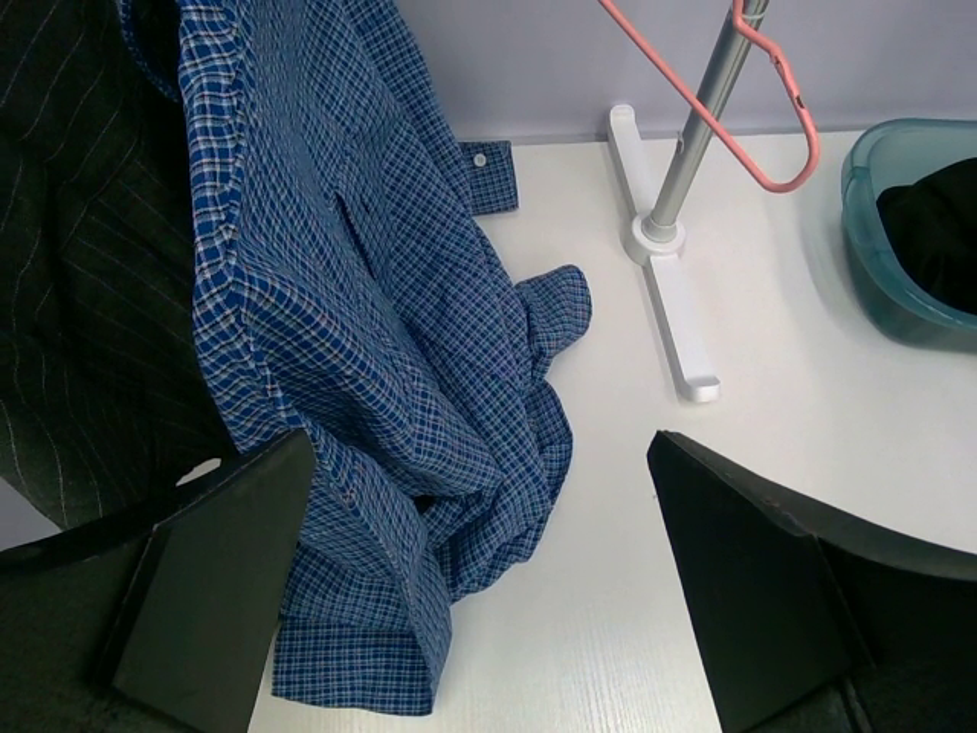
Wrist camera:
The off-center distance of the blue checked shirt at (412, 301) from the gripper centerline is 6 centimetres to the left.
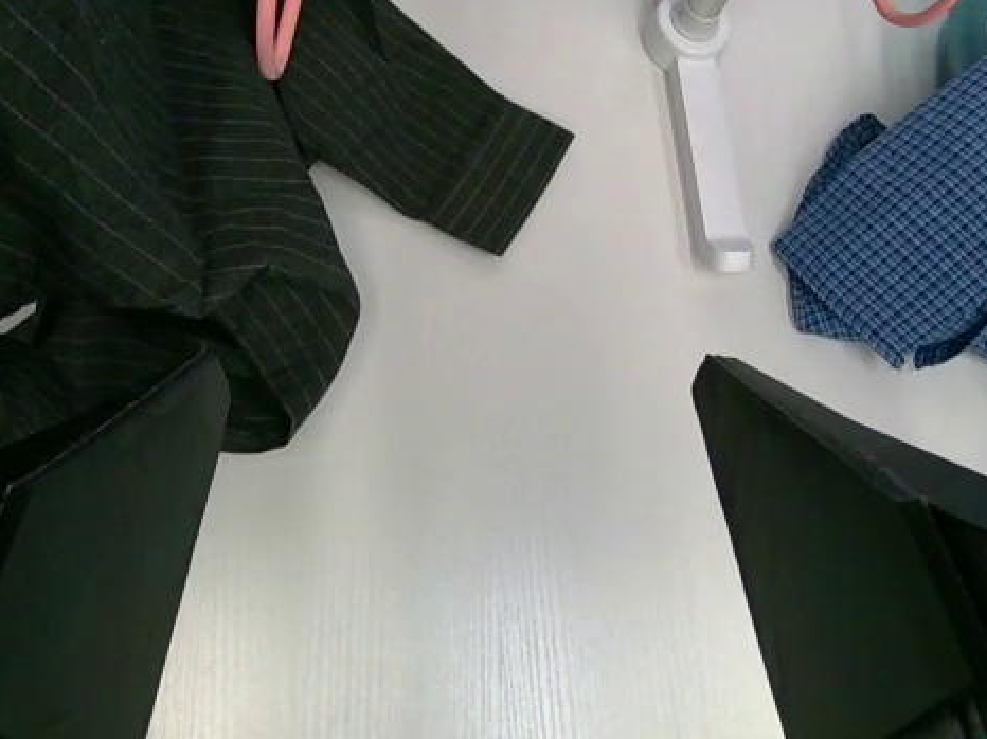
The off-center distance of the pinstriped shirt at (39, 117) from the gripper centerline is 14 centimetres to the left.
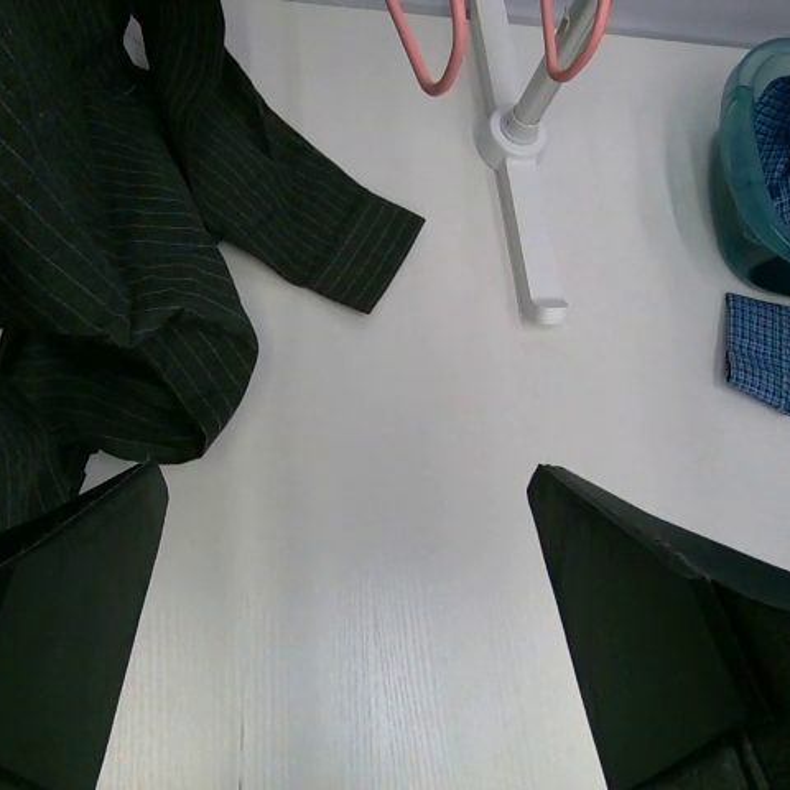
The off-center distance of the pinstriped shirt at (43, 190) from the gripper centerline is 13 centimetres to the left.
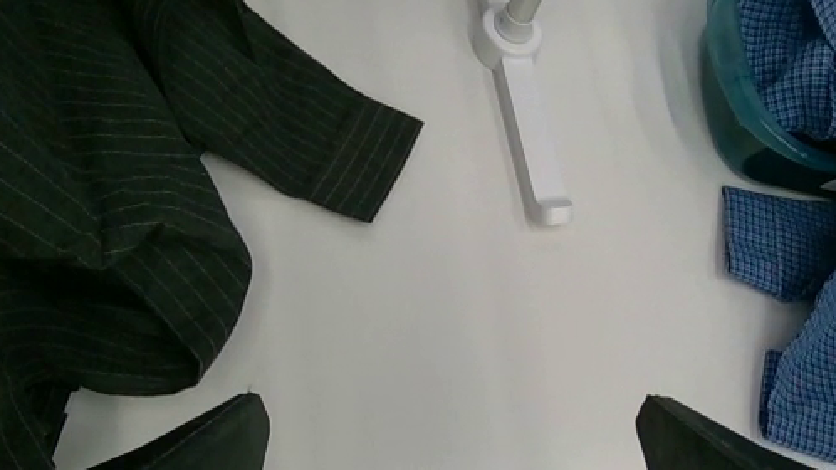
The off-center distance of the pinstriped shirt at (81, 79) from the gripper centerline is 21 centimetres to the left.
